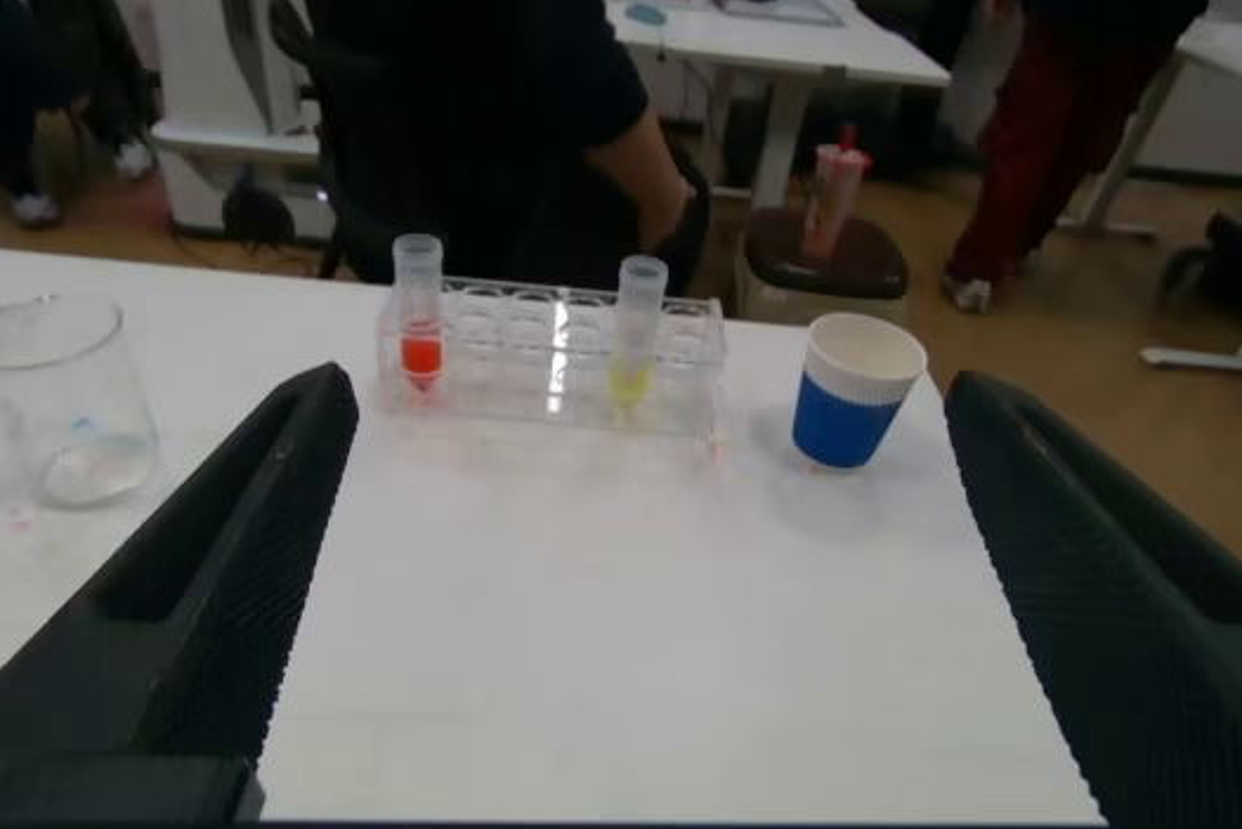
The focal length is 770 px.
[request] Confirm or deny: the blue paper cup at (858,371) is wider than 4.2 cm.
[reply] yep
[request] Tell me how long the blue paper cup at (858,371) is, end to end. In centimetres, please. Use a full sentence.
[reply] The longest measurement of the blue paper cup at (858,371) is around 10 cm.
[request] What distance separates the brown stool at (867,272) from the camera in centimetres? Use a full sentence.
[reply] Measured from the camera, the brown stool at (867,272) is 134 cm away.
